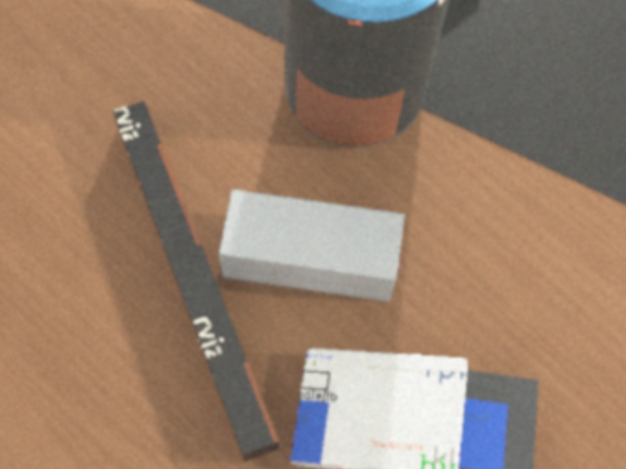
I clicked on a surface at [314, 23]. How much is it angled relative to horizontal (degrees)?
90°
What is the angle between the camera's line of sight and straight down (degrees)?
25°
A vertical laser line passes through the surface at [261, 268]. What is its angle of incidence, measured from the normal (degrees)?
89°
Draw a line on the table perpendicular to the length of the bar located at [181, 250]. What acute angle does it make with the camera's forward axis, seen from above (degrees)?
68°
